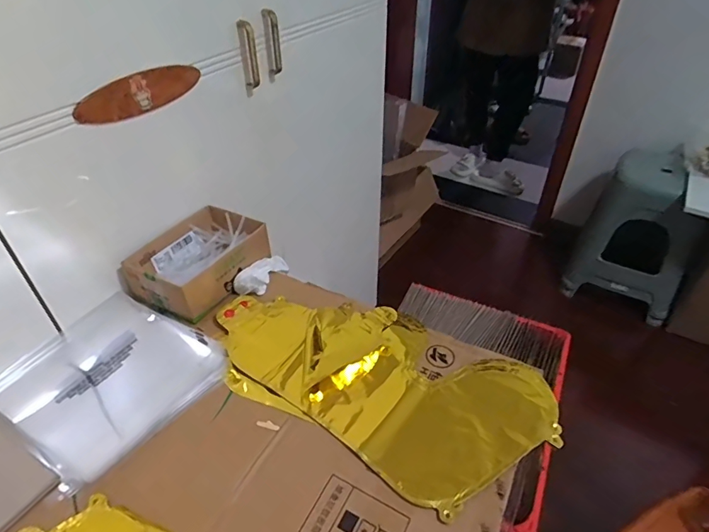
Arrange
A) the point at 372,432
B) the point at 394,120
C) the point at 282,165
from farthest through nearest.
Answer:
the point at 394,120 → the point at 282,165 → the point at 372,432

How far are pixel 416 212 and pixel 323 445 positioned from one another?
5.019 feet

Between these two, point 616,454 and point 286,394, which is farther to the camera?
point 616,454

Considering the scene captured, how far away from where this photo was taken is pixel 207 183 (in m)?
1.402

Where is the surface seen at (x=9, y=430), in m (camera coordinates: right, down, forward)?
(-0.405, 0.193, 0.531)

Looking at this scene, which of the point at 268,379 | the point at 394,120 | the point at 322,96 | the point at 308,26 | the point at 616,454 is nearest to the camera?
the point at 268,379

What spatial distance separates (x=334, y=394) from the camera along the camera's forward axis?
1.852 feet

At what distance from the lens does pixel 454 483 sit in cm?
47.7

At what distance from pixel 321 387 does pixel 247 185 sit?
99.5 cm

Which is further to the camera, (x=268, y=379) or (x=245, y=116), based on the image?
(x=245, y=116)

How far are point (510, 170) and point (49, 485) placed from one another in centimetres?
271.2

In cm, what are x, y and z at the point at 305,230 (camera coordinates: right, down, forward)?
(-16.2, -11.9, 150.8)

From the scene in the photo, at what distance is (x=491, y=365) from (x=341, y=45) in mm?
875

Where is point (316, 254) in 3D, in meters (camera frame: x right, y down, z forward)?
(-0.133, -0.040, 1.565)

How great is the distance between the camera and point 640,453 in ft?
6.571

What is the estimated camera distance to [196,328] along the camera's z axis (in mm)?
636

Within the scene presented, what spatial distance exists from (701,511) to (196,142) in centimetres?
147.1

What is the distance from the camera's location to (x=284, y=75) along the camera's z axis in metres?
1.218

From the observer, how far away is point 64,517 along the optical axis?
17.77 inches

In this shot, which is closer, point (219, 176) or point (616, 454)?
point (219, 176)

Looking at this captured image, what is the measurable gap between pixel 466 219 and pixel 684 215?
0.892 meters

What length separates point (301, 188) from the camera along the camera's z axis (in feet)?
4.739

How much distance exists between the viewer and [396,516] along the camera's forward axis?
0.452m
